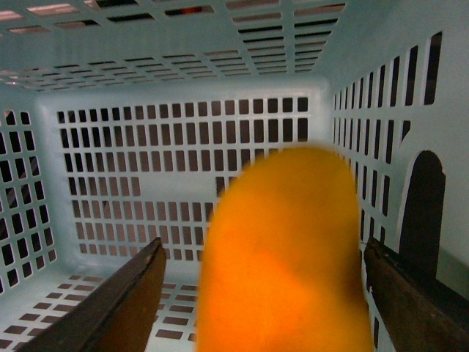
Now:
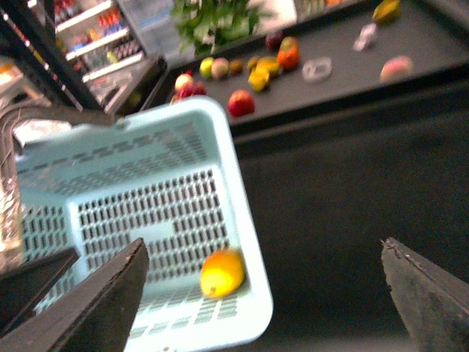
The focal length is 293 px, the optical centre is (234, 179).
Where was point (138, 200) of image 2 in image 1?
[159, 126]
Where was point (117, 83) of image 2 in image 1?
out of view
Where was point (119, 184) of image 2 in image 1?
[126, 89]
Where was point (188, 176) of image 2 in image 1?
[258, 101]
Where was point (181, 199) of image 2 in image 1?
[237, 140]
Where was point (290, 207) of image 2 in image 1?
hidden
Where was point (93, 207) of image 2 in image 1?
[82, 121]
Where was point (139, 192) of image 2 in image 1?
[162, 112]
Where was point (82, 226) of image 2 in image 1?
[64, 147]
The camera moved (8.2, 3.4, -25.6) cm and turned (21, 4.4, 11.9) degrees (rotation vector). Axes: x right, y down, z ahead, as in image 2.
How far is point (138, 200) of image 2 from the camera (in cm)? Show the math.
In image 1: (159, 126)
Lens distortion: small
Corrected for the turn = (159, 126) rotated by (-21, -4.4, -11.9) degrees = (135, 254)
Disparity in y = 254 - 200 = 54 px
Pixels from centre = 254 - 179 = 75 px
Depth = (focal length * move down - pixels from centre * move ahead) / disparity = (293 * 3.4 - 75 * (-25.6)) / 54 = (996.2 - (-1920)) / 54 = 2916.2 / 54 = 54.0 cm
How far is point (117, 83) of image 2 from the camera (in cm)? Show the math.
In image 1: out of view, so can't triangulate
Depth ≈ 137.2 cm
